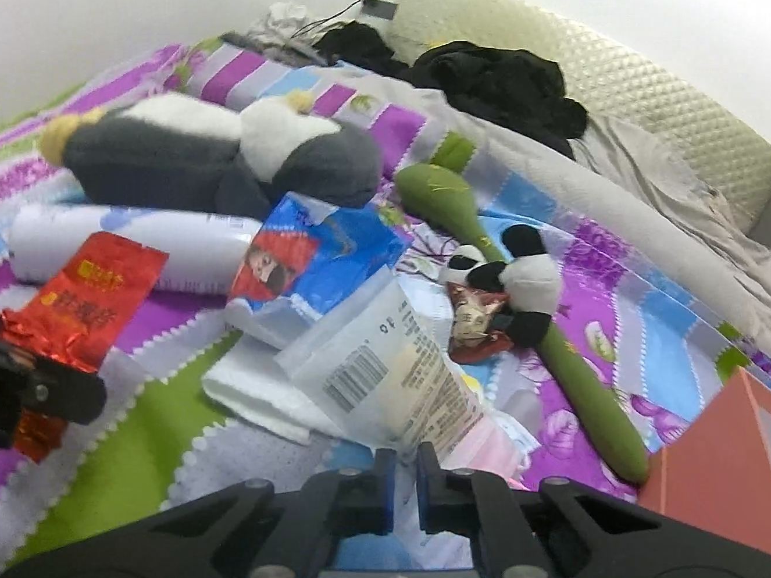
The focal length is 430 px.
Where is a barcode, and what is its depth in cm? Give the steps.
Position in the image: (362, 371)
Edge pixels: (333, 400), (377, 357)
Size in pixels = √((377 − 333)² + (400 − 357)²) = 62 px
Real size ≈ 2.2 cm
Depth = focal length × real size / size in pixels = 430 × 2.2 / 62 = 15.3 cm
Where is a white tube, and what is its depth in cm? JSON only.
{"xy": [207, 248], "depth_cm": 27.5}
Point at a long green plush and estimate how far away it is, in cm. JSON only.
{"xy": [433, 192], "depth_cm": 47.9}
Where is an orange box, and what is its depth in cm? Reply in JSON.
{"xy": [749, 473], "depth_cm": 16.4}
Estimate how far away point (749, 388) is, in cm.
20.7
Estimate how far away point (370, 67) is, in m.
1.43
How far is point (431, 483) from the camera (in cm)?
11.4
